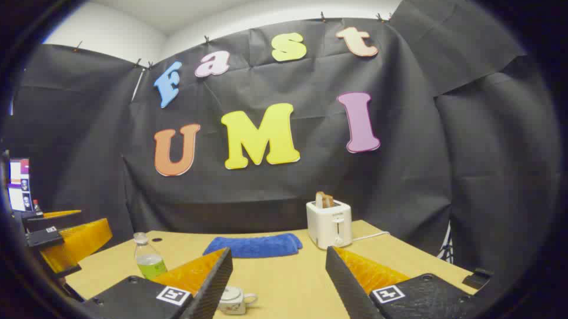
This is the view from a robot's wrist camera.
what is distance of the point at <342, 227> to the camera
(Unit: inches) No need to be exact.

22 inches

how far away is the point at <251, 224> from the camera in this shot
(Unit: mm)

805 millimetres

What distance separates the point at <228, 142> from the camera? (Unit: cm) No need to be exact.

86 centimetres

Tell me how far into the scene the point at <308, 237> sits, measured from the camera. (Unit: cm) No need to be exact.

69 centimetres

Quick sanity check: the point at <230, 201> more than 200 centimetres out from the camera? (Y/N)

N

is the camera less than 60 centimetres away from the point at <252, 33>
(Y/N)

N

